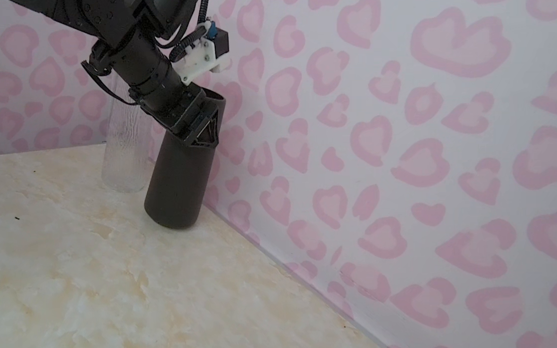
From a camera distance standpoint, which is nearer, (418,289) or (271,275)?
(418,289)

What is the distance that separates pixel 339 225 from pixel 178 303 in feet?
0.915

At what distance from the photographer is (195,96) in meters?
0.433

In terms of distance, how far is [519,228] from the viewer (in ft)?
1.503

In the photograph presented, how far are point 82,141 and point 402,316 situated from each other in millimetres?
748

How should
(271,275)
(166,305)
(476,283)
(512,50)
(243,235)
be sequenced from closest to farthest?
(166,305) → (512,50) → (476,283) → (271,275) → (243,235)

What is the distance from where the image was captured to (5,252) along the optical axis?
0.365 m

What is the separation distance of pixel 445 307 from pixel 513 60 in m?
0.292

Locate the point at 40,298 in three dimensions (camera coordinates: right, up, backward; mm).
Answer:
(-277, -136, -334)

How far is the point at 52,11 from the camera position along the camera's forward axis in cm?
27.4

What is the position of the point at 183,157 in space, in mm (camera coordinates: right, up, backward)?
(-146, 23, -498)

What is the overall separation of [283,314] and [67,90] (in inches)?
24.61

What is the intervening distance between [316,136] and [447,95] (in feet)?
0.564

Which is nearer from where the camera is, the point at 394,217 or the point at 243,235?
the point at 394,217

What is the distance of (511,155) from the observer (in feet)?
1.494

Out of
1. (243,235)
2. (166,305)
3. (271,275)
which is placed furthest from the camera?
(243,235)

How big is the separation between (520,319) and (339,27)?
41.9cm

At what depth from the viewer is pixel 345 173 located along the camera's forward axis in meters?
0.550

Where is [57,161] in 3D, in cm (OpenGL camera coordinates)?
(-42.7, 2.5, -58.1)

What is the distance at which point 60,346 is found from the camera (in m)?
0.301

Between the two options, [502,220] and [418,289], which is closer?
[502,220]

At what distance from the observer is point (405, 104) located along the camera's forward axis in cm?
50.3

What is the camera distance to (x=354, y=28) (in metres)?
0.523
